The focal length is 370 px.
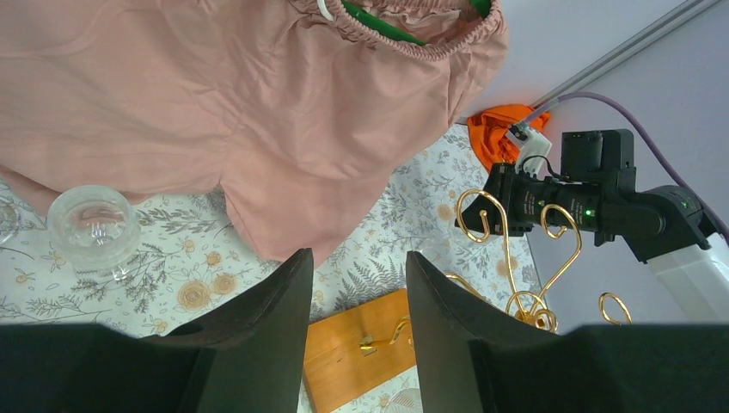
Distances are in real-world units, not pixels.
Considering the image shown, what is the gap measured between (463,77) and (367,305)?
36.8 centimetres

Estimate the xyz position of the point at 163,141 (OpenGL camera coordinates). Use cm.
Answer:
(-23.4, 7.9, -42.3)

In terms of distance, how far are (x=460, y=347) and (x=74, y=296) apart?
0.514 metres

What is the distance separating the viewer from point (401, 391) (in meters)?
0.590

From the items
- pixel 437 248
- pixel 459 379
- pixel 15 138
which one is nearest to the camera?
pixel 459 379

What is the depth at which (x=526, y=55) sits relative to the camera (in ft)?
2.452

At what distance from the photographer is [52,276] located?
424 millimetres

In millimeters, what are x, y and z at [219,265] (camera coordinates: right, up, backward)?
(-207, -78, -519)

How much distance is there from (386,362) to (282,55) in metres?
0.457

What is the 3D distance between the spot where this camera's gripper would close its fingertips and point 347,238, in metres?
0.489

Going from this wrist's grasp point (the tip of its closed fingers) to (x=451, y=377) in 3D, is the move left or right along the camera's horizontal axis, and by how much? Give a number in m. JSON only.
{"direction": "right", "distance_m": 0.019}

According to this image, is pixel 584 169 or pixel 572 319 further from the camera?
pixel 572 319

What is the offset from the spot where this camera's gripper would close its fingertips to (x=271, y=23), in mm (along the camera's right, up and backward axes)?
(-80, 179, -166)

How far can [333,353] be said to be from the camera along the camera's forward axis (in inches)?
21.12

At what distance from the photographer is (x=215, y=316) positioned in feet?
0.271

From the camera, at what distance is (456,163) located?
84.8cm

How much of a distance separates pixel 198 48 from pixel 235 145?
0.144 meters

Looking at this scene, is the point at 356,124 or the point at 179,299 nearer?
the point at 356,124

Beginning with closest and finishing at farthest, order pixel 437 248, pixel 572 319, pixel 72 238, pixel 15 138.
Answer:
1. pixel 72 238
2. pixel 15 138
3. pixel 437 248
4. pixel 572 319

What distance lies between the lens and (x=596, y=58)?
79.5 cm

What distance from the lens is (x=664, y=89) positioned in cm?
71.9

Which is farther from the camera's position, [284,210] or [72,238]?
[284,210]

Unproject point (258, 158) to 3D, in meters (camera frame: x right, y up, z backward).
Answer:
(-0.146, 0.070, -0.499)

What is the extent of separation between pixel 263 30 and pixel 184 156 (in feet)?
0.670

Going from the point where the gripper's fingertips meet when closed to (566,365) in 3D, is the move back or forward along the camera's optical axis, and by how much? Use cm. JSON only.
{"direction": "back", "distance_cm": 11.1}

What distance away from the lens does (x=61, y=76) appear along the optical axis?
314 mm

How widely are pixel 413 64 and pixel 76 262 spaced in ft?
1.191
